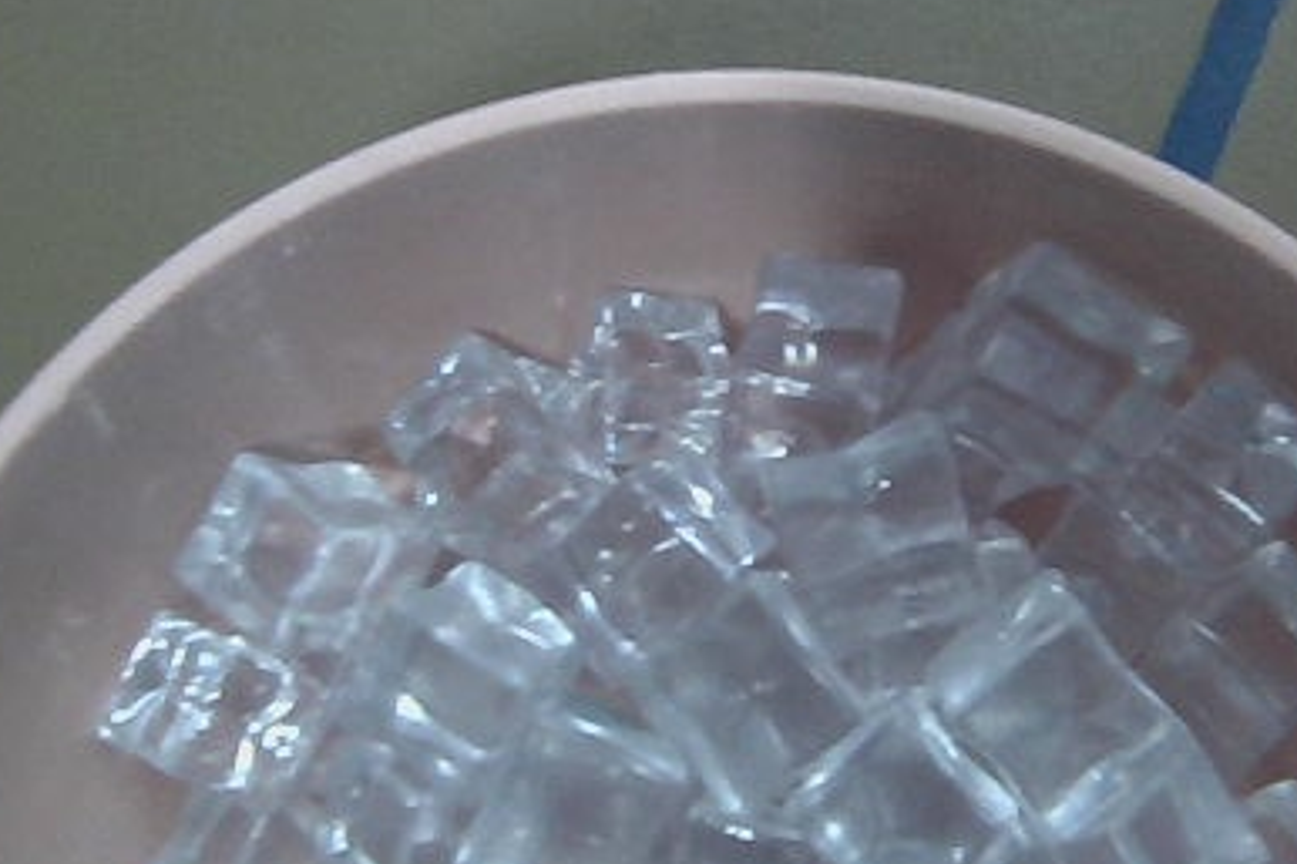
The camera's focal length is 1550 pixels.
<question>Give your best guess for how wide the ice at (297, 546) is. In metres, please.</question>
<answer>About 0.027 m.</answer>
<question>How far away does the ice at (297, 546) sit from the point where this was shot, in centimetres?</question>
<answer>About 20.8 cm.</answer>
